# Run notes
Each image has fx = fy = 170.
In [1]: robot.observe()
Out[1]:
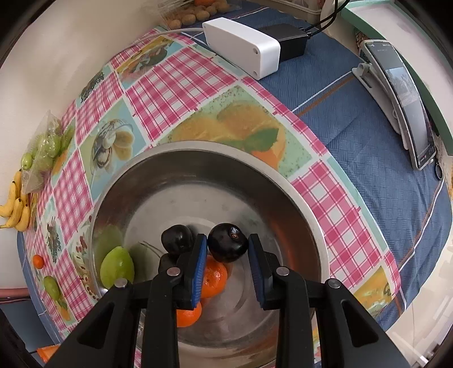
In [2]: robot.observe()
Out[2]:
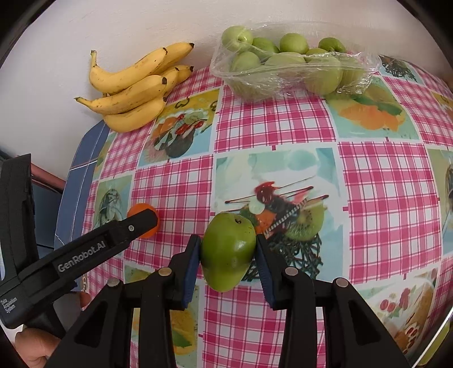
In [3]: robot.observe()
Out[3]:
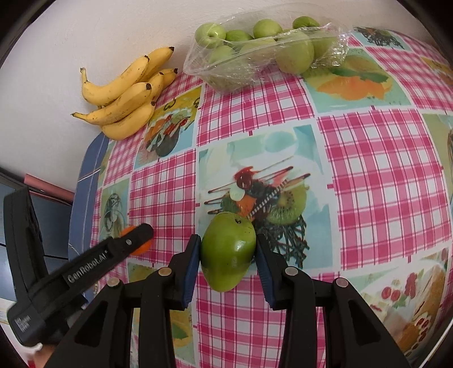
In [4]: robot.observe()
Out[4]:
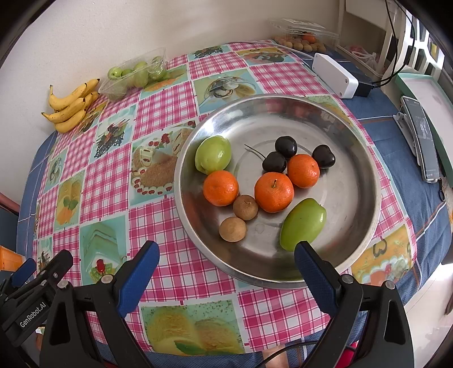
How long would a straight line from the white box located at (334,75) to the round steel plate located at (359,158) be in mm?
190 mm
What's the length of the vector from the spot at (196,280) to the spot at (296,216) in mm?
121 mm
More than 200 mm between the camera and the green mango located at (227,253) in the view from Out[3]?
no
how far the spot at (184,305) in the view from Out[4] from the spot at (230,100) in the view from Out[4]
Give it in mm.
300 mm
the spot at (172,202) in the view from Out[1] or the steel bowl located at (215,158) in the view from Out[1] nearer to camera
the steel bowl located at (215,158) in the view from Out[1]
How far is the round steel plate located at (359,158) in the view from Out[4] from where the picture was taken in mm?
164 mm
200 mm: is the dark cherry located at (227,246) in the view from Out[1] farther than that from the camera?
no
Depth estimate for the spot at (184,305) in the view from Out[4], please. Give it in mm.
156 mm
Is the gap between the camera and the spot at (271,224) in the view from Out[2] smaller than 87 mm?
no
